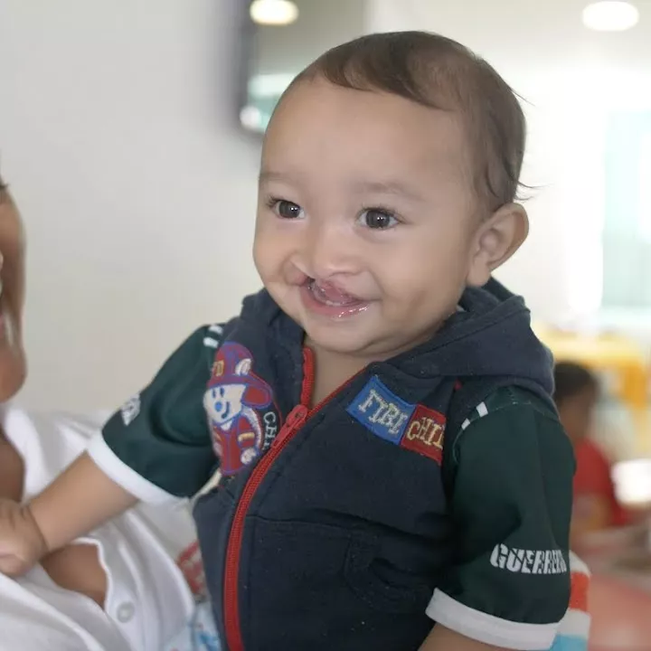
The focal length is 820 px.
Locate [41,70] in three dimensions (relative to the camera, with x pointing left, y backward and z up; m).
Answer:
(0.49, -1.40, 0.44)

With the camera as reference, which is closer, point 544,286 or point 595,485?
point 595,485

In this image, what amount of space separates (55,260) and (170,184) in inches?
10.5

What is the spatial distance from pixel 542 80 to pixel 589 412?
0.87 meters

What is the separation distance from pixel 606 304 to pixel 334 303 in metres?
1.80

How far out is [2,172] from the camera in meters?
1.37

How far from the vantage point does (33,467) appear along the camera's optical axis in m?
0.85

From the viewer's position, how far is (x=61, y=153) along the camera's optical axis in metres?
1.43

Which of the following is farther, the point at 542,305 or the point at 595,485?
the point at 542,305

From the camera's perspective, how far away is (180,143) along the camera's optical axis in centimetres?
158

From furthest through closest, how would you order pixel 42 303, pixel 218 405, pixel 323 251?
pixel 42 303 > pixel 218 405 > pixel 323 251

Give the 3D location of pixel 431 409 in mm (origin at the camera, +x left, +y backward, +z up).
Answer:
(-80, -613, -63)

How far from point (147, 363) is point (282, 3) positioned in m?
0.75

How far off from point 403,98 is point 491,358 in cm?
20

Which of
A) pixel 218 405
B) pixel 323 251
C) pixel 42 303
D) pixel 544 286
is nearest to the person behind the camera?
pixel 323 251

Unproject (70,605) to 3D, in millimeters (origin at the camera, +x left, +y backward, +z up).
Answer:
(217, -697, -239)

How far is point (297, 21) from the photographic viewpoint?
1.57m

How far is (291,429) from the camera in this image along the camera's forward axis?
631 millimetres

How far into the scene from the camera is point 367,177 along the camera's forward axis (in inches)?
21.7

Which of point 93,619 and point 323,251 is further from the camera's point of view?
point 93,619

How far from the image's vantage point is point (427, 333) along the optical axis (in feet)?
2.15

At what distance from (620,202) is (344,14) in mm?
974

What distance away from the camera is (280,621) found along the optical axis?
0.63 meters
